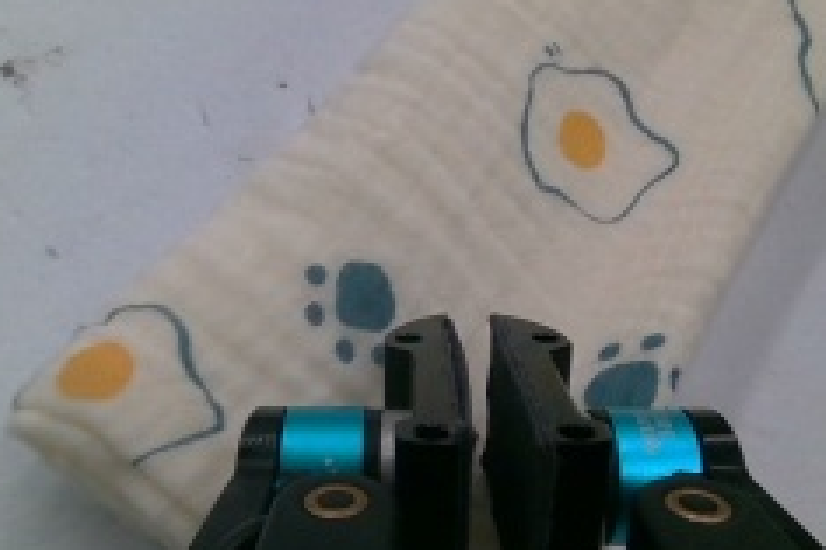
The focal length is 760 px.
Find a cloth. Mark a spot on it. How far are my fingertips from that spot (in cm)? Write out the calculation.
Where the fingertips would meet: at (460, 397), depth: about 11.4 cm
Cloth: at (533, 173), depth: about 11.9 cm
Forward = object depth - fingertip depth = 11.9 - 11.4 = 0.5 cm
Right of the fingertips: about 1.2 cm
Down from the fingertips: about -3.5 cm
Total distance = sqrt(forward^2 + right^2 + down^2) = sqrt(0.5^2 + 1.2^2 + (-3.5)^2) = 3.7 cm
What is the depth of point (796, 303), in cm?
14.0
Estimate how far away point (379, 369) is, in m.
0.099
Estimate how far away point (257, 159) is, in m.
0.144
